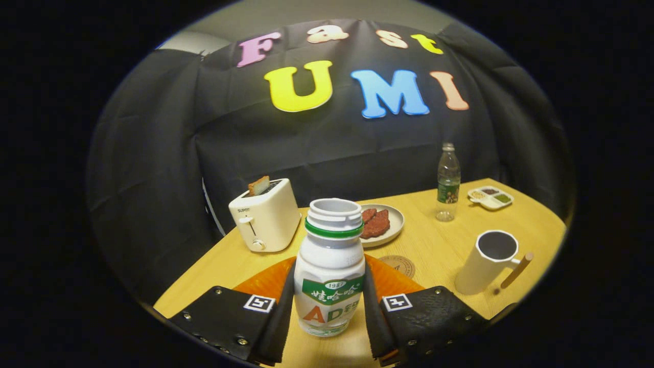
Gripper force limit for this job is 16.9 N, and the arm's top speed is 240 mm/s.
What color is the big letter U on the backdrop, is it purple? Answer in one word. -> Yellow
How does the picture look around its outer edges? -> The edges are black because the wide fisheye view only fills a rounded area in the middle.
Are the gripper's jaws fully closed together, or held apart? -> Held apart, around a bottle
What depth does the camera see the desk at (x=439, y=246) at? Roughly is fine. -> 29 centimetres
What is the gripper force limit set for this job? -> 16.9 N
